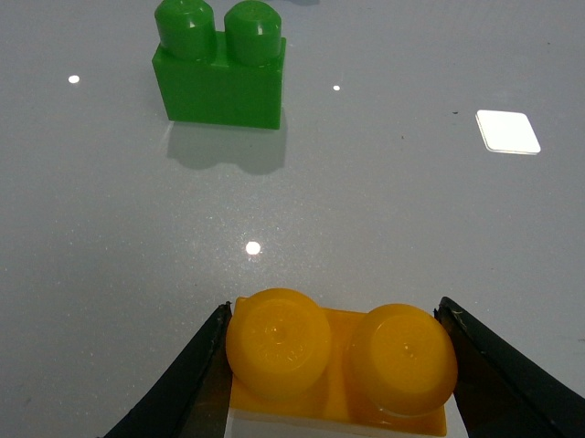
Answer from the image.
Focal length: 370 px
> What distance separates the point at (36, 46) from the yellow block at (340, 357)?
Options: 281 mm | 519 mm
281 mm
> Give the depth of the point at (319, 419) relative to the camera.
Options: 24 mm | 45 mm | 86 mm | 164 mm
86 mm
> Estimate the camera's range to the yellow block at (340, 357).
Options: 24 mm | 47 mm | 91 mm
91 mm
> The point at (442, 328) — depth?
Options: 377 mm | 144 mm | 233 mm | 89 mm
89 mm
> How far into the scene is the point at (141, 372), counting from the camera?
Options: 140 mm | 296 mm
140 mm
> the depth at the point at (414, 95)?
Options: 241 mm | 166 mm
241 mm
> What's the distance from my viewpoint to the point at (206, 81)?
Options: 183 mm | 318 mm
183 mm
> Using depth, how far is the point at (206, 81) from the point at (442, 328)?
Options: 755 mm | 158 mm | 345 mm | 1653 mm
158 mm
